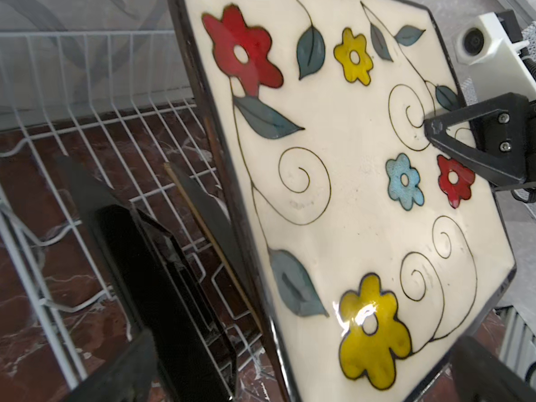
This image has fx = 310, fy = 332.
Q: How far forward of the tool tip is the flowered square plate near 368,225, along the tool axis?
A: 7.9cm
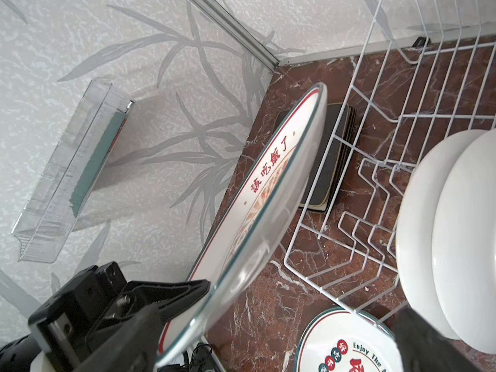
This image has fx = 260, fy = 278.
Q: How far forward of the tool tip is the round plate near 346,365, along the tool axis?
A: 16.3cm
